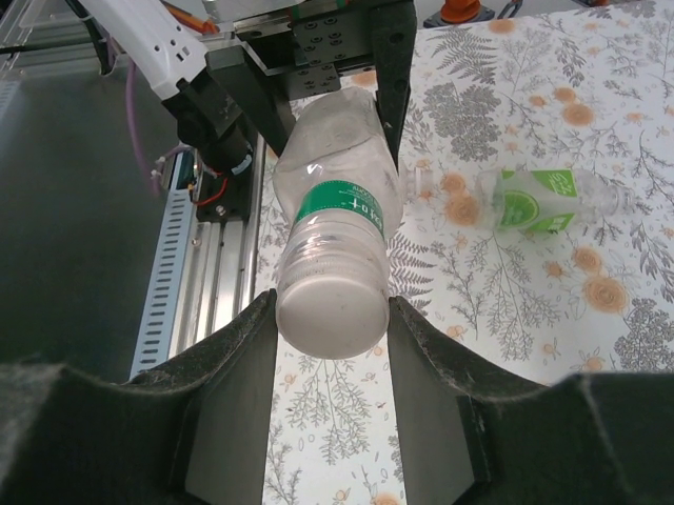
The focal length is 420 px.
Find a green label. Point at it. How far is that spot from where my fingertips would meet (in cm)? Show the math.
Where the fingertips would meet: pixel (334, 304), depth ≈ 14.9 cm
Green label: pixel (344, 195), depth ≈ 16.8 cm
Ahead = object depth − fingertip depth = 16.8 − 14.9 = 1.9 cm
Right of the fingertips ≈ 0.4 cm
Down from the fingertips ≈ -4.2 cm
Distance = √(ahead² + right² + down²) = √(1.9² + 0.4² + (-4.2)²) = 4.6 cm
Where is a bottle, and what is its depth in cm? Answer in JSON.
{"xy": [335, 176], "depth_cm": 18.2}
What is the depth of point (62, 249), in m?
0.549
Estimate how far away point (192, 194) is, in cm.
55.3
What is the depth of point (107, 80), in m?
0.720
